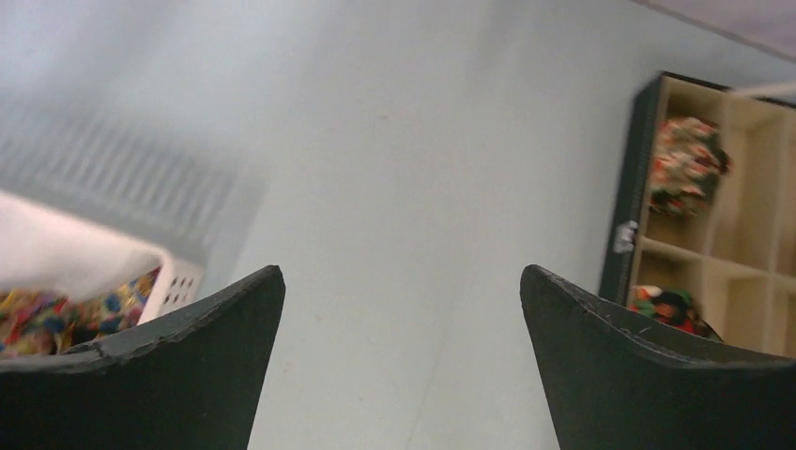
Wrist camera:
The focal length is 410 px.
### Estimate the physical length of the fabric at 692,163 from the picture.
Approx. 8.6cm.

